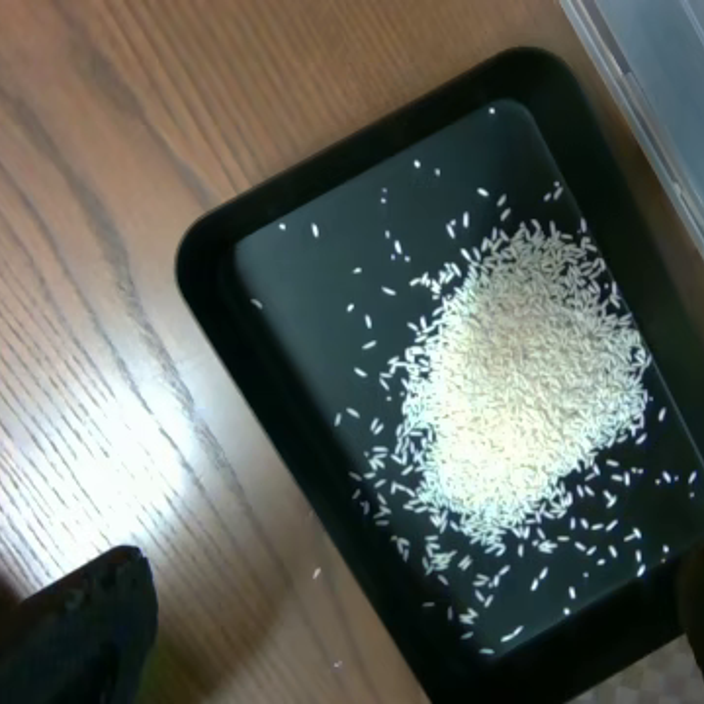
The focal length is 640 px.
In the camera picture, the vertical way to aim at the black tray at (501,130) is up.
The side offset from the fingertips to the black tray works out to 4.2 centimetres right.
